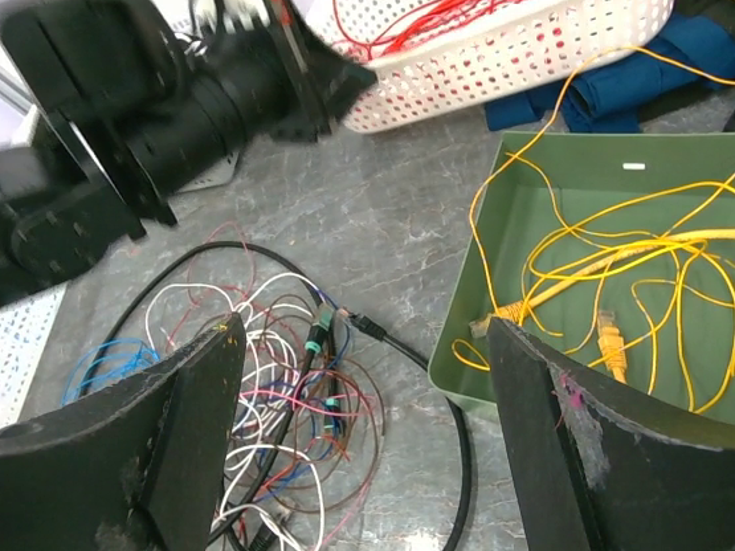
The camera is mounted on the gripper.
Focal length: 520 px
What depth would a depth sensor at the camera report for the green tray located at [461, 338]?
~36.1 centimeters

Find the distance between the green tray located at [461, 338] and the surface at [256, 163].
~35.7 centimeters

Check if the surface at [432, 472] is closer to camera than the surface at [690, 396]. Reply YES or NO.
NO

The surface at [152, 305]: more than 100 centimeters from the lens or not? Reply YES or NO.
NO

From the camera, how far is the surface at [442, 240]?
~44.1 centimeters

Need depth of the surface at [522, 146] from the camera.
~38.2 centimeters

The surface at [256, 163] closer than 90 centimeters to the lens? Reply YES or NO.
YES

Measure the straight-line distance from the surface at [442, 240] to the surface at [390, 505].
~21.1 centimeters

